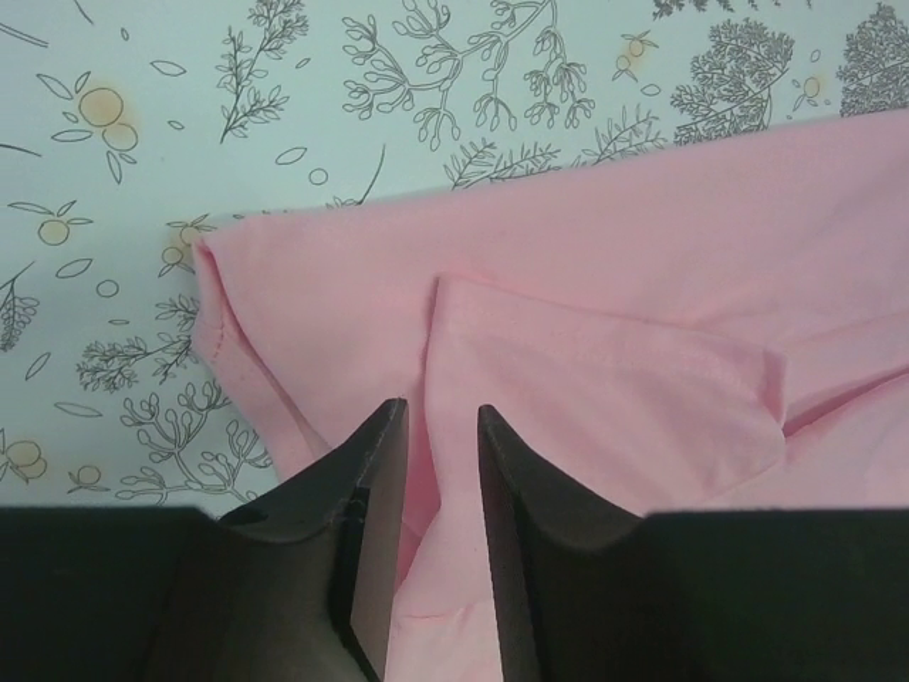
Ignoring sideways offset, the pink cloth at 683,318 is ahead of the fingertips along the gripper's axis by 86mm.
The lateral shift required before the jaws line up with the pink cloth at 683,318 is 108mm right.
